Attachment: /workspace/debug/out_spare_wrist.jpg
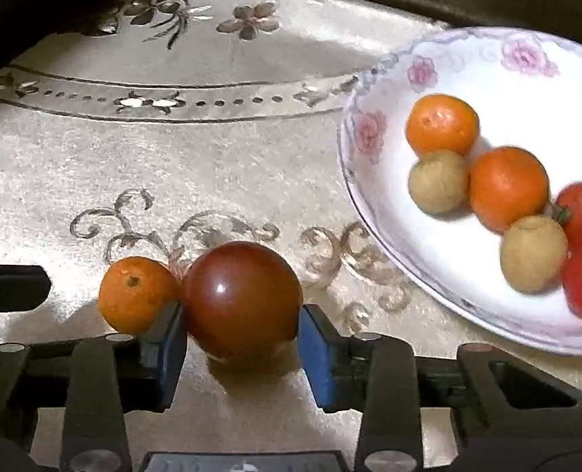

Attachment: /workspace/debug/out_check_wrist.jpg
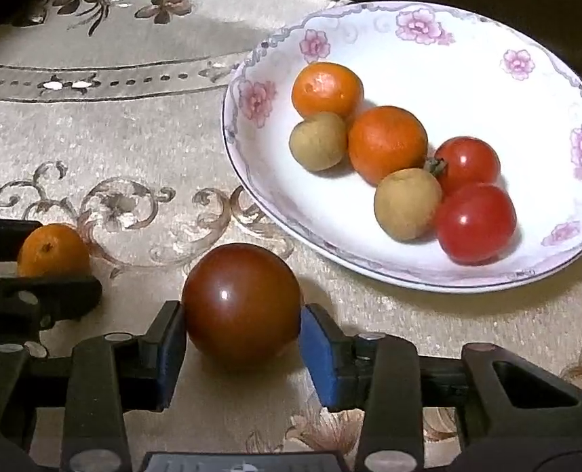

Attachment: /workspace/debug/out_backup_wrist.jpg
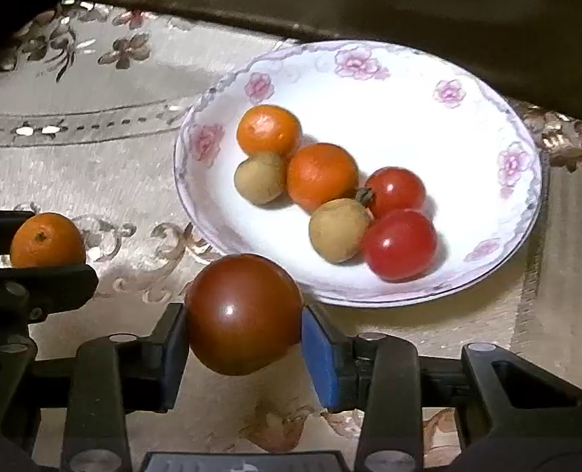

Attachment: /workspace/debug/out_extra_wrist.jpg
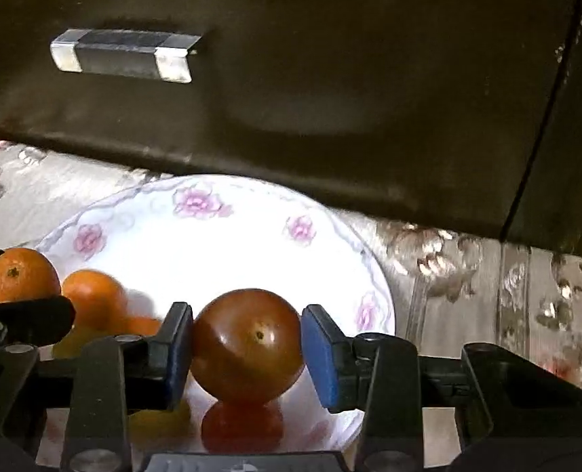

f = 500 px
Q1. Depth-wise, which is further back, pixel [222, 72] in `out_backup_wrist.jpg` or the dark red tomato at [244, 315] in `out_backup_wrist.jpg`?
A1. Pixel [222, 72] in `out_backup_wrist.jpg`

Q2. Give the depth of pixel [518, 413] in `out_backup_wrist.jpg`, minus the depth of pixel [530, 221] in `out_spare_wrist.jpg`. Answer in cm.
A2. -10.5 centimeters

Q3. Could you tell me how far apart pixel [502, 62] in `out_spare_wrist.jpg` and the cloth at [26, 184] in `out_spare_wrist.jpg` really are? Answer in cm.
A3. About 26.1 centimeters

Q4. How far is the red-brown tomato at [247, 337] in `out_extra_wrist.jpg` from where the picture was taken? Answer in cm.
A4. About 13.0 centimeters

